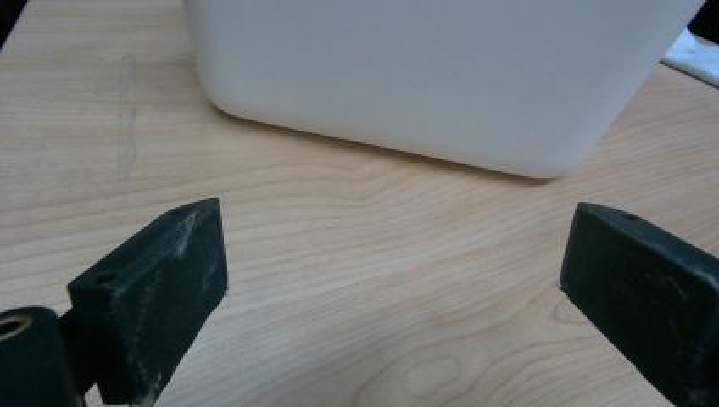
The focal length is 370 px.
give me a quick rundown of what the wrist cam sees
A smooth, pale container-like object sits on a light wood-grain surface, with its top cut off by the frame. Two dark gripper fingers come in from the left and right with nothing between them. A bit of pale cloth-like material shows at the upper right edge.
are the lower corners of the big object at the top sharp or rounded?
They're rounded.
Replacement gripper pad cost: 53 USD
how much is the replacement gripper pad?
The replacement gripper pad costs 53 USD.
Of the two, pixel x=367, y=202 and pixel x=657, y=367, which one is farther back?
pixel x=367, y=202
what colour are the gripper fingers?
They're black or very dark.
